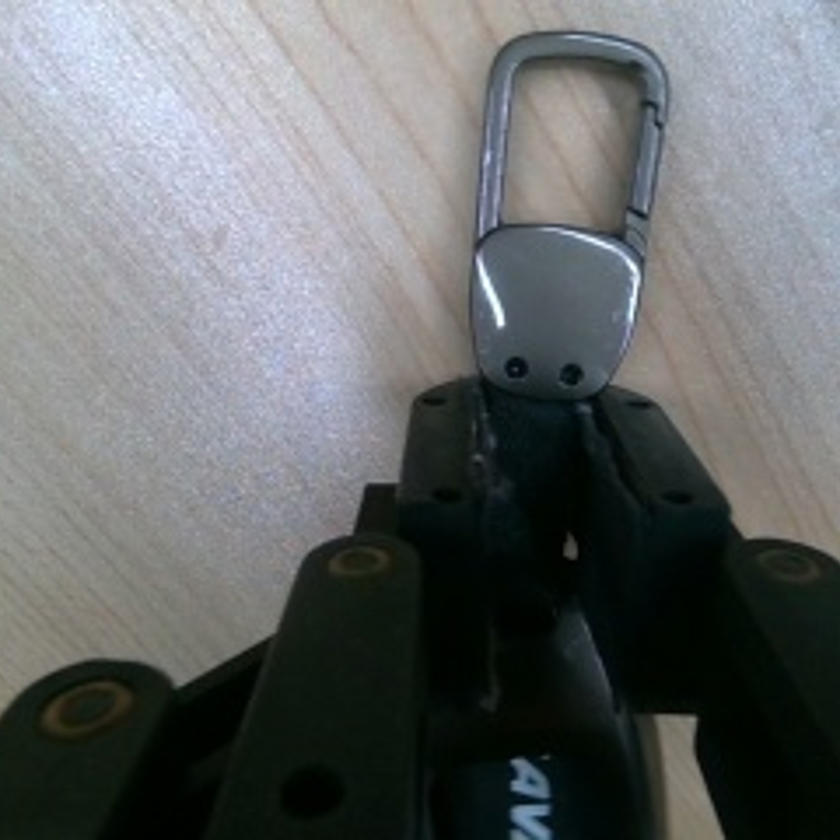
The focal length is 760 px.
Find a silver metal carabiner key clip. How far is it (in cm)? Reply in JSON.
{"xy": [554, 274], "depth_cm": 8.2}
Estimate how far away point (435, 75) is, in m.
0.092
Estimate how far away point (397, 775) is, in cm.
4.9
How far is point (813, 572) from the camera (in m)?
0.069
